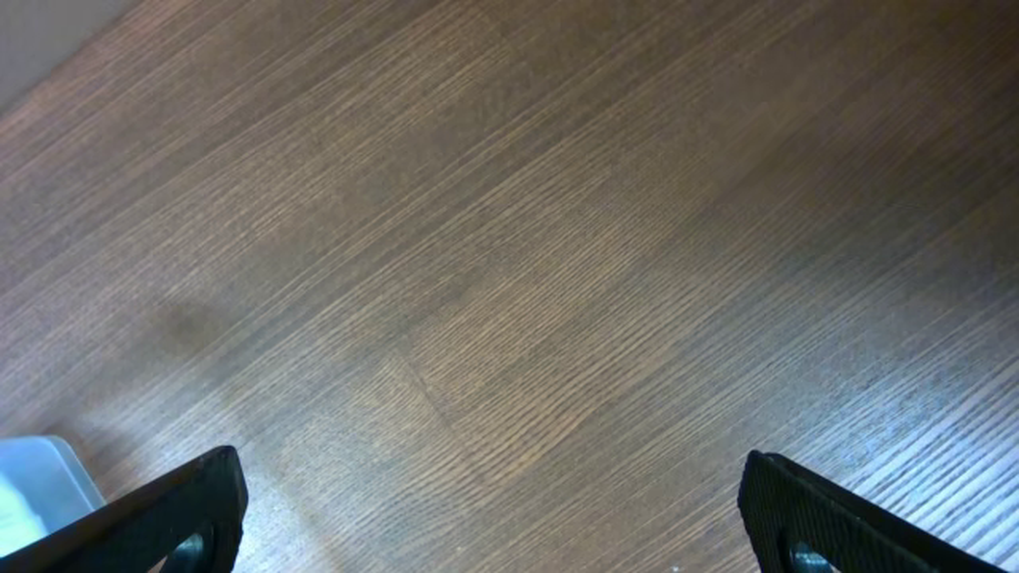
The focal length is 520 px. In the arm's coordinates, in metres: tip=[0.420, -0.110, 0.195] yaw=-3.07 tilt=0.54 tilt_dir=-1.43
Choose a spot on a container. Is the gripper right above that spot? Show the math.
Container: at (32, 476)
Spot straight below the gripper: (519, 385)
Offset right in the image ~ -0.264 m
Offset up in the image ~ -0.051 m
Image right, in the arm's axes = (cos(yaw), sin(yaw)) = (cos(-3.07), sin(-3.07)) = (-0.997, -0.072)
Image up, in the arm's axes = (-sin(yaw), cos(yaw)) = (0.072, -0.997)
Move = offset right * image right + offset up * image up = -0.264 * (-0.997, -0.072) + (-0.051) * (0.072, -0.997) = (0.260, 0.070) m
New position = tip + move = (0.420, -0.110) + (0.260, 0.070) = (0.680, -0.040) m
Distance to move = sqrt(0.260**2 + 0.070**2) = 0.269 m
Lined up (within 0.02 m)? 0.269 >= 0.02, so no
